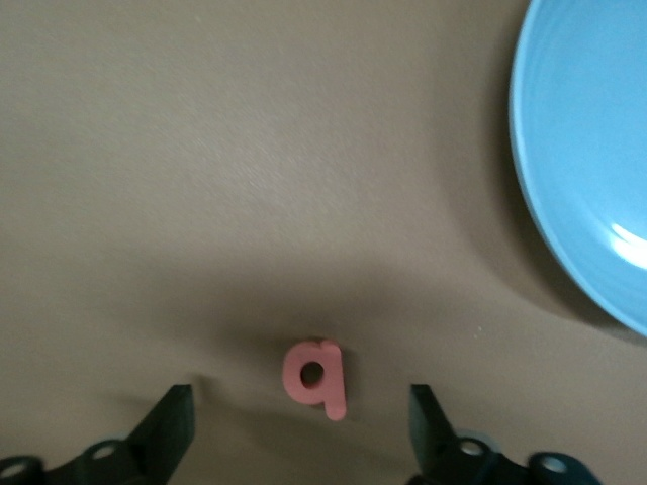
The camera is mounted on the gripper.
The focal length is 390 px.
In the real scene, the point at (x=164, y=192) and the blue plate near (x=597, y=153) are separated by 19 centimeters, point to point.
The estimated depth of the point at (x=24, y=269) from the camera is 16 centimeters.
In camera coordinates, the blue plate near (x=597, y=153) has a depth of 17 centimeters.
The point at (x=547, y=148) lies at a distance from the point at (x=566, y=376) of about 10 centimeters.
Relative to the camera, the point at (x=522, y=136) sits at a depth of 15 centimeters.
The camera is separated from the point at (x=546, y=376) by 18 centimeters.
